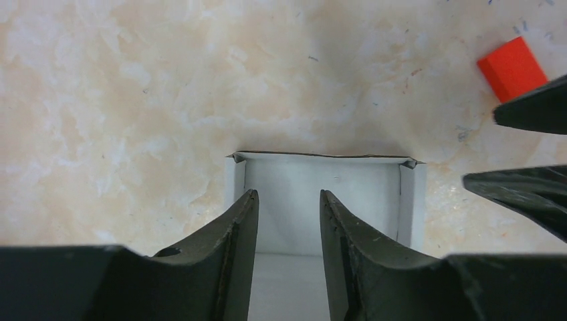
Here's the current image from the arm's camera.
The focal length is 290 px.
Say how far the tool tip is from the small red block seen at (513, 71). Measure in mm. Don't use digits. One hundred sixty-eight millimetres
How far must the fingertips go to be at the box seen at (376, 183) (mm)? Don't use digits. Ninety millimetres
